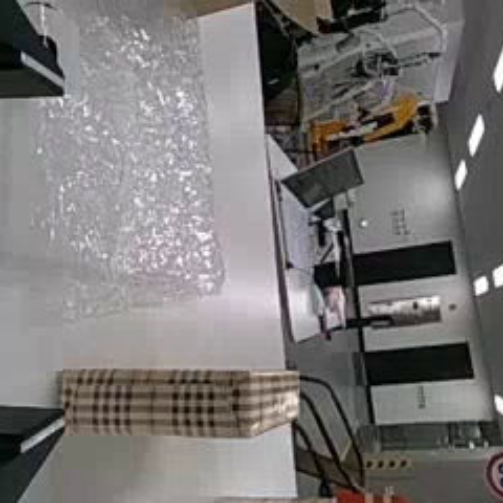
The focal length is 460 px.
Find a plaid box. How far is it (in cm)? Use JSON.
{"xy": [164, 403], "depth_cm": 21.0}
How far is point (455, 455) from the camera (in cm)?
741.6
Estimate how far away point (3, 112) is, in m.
0.224
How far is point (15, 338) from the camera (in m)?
0.211
